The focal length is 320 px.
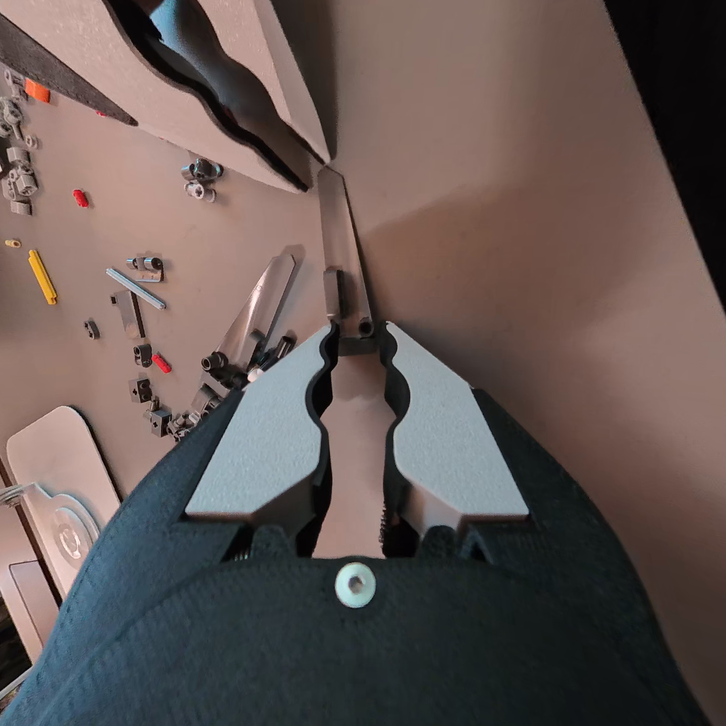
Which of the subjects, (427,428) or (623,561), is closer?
(623,561)

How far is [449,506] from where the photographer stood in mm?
64

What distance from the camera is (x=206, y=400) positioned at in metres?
0.180

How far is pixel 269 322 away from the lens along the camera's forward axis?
6.76 inches

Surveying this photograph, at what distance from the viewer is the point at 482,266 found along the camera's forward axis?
13.4cm

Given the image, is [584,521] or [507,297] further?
[507,297]

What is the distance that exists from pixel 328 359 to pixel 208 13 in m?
0.116

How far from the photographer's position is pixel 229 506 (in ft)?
0.209

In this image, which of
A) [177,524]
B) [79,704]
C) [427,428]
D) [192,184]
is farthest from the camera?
[192,184]

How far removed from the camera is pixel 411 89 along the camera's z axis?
131 mm

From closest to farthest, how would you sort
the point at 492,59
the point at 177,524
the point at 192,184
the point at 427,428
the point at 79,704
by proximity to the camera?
the point at 79,704, the point at 177,524, the point at 427,428, the point at 492,59, the point at 192,184

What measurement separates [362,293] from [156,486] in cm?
11.1

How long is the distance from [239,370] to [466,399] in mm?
139

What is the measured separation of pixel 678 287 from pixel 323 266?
0.452 ft

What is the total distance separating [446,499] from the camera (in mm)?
66

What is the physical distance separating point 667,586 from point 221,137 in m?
0.248

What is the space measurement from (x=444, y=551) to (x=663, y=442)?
11.6 cm

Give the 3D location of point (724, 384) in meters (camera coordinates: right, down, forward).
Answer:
(0.122, 0.007, 0.112)

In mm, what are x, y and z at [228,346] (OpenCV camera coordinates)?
(-79, -9, 188)

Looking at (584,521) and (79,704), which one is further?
(584,521)

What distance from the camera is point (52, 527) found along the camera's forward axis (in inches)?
12.10

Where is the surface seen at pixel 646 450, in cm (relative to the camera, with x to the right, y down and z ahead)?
(10.6, 3.3, 12.4)

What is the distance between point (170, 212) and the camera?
0.628ft
